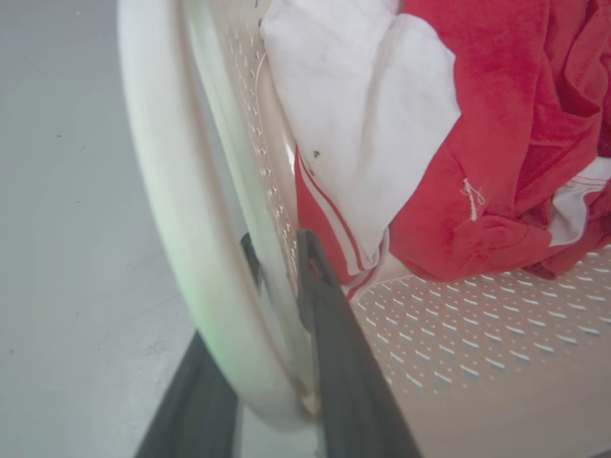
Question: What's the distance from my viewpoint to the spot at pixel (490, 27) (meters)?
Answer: 0.167

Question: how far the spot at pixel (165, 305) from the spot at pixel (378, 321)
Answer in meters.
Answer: 0.141

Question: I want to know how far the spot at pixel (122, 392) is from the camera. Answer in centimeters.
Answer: 21.7

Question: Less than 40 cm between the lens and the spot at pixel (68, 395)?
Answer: yep

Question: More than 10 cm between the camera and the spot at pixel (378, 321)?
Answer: yep

